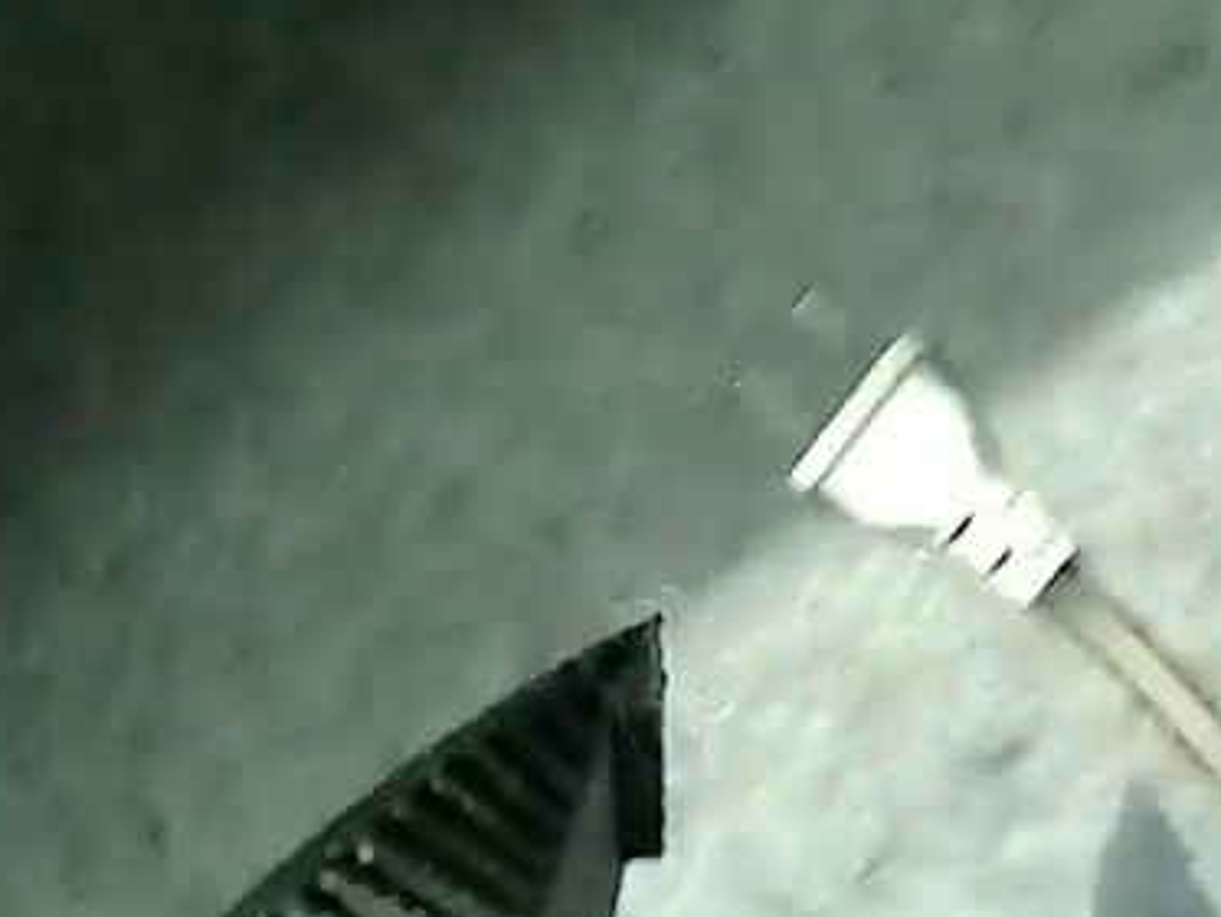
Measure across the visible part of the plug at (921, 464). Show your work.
True span ≈ 3.8 cm
Opposite edges: (842, 402), (1059, 571)
Span in the image = √((1059 - 842)² + (571 - 402)²) = 275 px
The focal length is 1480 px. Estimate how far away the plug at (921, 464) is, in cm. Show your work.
Distance from the camera = focal length · true span / span in the image = 1480 · 3.8 / 275 = 20.5 cm
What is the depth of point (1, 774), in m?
0.26
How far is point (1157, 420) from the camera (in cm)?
20.4
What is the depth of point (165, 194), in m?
0.25
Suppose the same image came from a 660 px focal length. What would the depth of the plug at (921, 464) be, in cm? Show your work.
Distance from the camera = focal length · true span / span in the image = 660 · 3.8 / 275 = 9.1 cm
